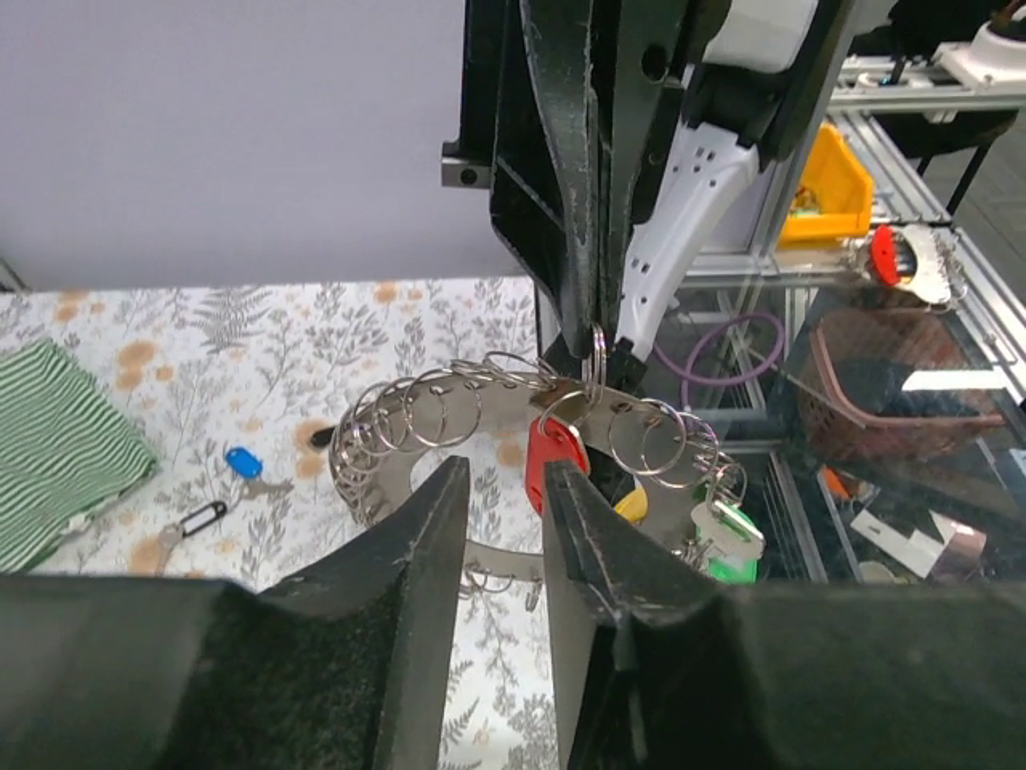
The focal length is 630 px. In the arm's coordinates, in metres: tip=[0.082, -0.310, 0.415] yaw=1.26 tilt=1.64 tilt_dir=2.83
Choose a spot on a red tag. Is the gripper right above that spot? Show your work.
Red tag: pixel (550, 445)
Where the gripper would land: below the image
Offset right in the image ≈ 0.014 m
Offset up in the image ≈ 0.025 m
Image right, in the arm's axes = (cos(yaw), sin(yaw)) = (cos(1.26), sin(1.26)) = (0.306, 0.952)
Image up, in the arm's axes = (-sin(yaw), cos(yaw)) = (-0.952, 0.306)
Move = offset right × image right + offset up × image up = 0.014 × (0.306, 0.952) + 0.025 × (-0.952, 0.306) = (-0.020, 0.021) m
Target = tip + move = (0.082, -0.310) + (-0.020, 0.021) = (0.062, -0.289) m
Distance to move = √((-0.020)² + 0.021²) = 0.029 m
Lined up (within 0.02 m)? 0.029 ≥ 0.02, so no
